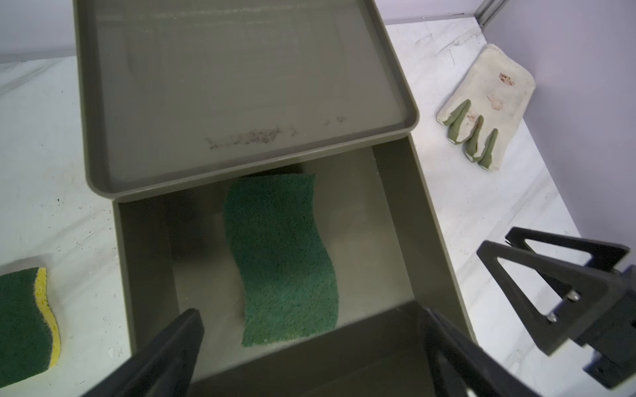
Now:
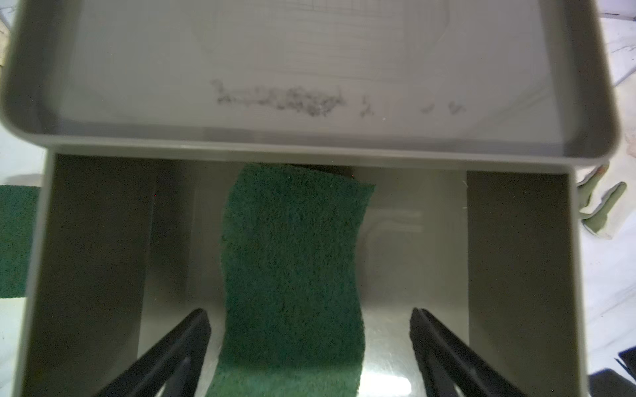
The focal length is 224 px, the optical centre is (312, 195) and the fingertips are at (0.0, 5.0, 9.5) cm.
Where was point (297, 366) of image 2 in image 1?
[296, 297]
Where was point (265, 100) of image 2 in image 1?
[237, 141]
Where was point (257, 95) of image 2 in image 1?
[232, 140]
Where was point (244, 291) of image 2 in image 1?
[251, 262]
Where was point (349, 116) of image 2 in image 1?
[286, 137]
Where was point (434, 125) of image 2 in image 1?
[332, 130]
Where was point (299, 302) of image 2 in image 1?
[288, 258]
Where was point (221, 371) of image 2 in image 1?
[248, 318]
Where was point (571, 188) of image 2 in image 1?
[412, 143]
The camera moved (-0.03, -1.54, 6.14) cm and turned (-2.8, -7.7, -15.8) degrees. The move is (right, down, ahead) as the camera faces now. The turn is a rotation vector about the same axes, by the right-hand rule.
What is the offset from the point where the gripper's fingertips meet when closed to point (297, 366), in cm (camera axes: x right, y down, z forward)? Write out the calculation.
Match in image 1: (296, 297)
Lens distortion: small
With the camera's turn undone = (296, 297) rotated by (2.8, 7.7, 15.8) degrees = (301, 280)
Parallax in y = 280 - 366 = -86 px
Pixels from centre = 280 - 195 = 85 px
Depth = (focal length × move down - pixels from centre × move ahead) / parallax = (224 × (-1.54) - 85 × 6.14) / (-86) = (-344.96 - 521.9) / (-86) = -866.86 / (-86) = 10.1 cm
Right of the camera ≈ -0.7 cm
Down from the camera ≈ 7.3 cm
From the fingertips = (right, down, depth) - fingertips = (-0.7, 7.3, 10.1) - (0.0, 5.0, 9.5) = (-0.7, 2.3, 0.6) cm
Between the fingers? no
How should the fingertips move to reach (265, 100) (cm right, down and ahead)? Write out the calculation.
Match in image 1: (237, 141)
Lens distortion: small, but non-square pixels can throw off triangulation
Depth by eye ≈ 7.7 cm
Right of the camera ≈ -1.6 cm
Down from the camera ≈ -3.1 cm
From the fingertips = (right, down, depth) - fingertips = (-1.6, -3.1, 7.7) - (0.0, 5.0, 9.5) = (-1.6, -8.1, -1.8) cm
Between the fingers? no
